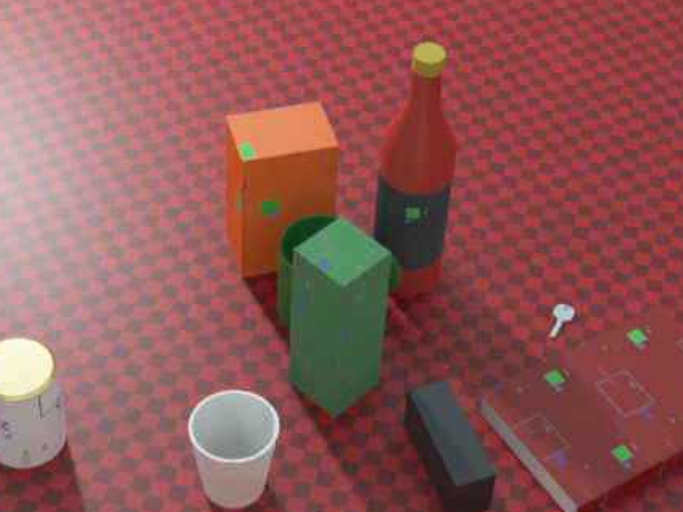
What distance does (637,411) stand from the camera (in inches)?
61.86

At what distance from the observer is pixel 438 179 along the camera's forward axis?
1586 mm

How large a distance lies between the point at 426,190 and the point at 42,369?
0.410 m

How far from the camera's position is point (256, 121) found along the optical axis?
1626mm

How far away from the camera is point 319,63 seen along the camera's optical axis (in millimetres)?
1956

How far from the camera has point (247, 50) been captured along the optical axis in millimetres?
1965

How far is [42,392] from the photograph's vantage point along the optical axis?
1461 millimetres

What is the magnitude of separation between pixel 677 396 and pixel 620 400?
5.8cm

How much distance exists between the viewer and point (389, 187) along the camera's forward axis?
1.604 m

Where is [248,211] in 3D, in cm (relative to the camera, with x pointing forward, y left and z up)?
(163.9, 9.4, 4.5)

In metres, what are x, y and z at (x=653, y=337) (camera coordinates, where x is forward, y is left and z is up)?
(1.639, -0.322, -0.084)

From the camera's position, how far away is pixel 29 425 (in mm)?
1482

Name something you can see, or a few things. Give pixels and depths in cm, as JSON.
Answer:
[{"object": "box", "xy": [337, 314], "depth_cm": 147.8}, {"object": "bottle", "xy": [416, 177], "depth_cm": 157.7}]

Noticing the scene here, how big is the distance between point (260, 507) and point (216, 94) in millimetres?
588
